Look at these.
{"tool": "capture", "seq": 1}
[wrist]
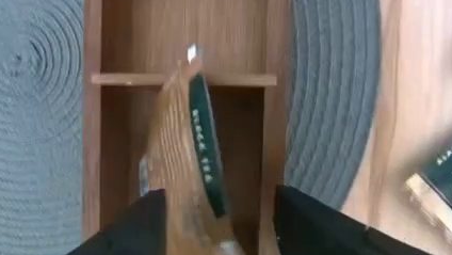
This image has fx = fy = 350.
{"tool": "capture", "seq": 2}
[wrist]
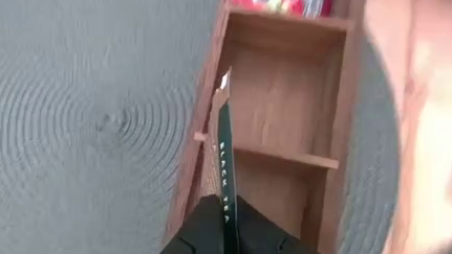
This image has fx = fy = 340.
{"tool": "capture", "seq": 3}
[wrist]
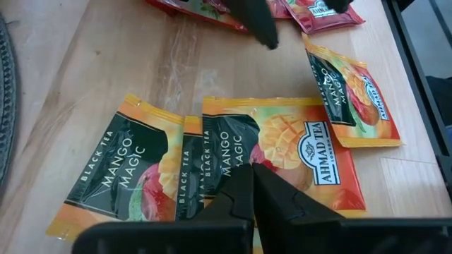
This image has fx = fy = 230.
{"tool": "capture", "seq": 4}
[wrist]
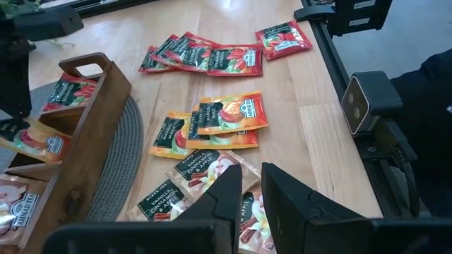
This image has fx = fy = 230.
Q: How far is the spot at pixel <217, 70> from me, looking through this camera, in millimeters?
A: 314
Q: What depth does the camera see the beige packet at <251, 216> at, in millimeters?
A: 185
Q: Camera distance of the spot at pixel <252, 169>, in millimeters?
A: 219
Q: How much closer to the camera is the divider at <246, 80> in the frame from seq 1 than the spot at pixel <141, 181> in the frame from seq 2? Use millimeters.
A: 88
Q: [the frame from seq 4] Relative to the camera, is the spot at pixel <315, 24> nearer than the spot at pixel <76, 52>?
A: yep
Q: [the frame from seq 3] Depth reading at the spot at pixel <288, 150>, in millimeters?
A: 113
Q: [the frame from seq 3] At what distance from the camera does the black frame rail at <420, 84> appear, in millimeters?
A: 177
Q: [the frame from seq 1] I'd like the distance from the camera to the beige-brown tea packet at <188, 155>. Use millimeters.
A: 108
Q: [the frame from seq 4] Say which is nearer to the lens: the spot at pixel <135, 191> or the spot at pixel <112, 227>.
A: spot at pixel <112, 227>
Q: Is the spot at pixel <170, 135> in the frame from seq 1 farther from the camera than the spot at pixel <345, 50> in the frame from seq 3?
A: nope
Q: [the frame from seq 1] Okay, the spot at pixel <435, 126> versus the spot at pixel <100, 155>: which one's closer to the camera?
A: spot at pixel <100, 155>
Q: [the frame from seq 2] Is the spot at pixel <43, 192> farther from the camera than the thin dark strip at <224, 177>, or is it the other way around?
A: spot at pixel <43, 192>
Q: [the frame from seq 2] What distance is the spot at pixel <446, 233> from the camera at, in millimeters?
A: 212
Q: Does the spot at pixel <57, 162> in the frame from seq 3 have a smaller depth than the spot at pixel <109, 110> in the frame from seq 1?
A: yep
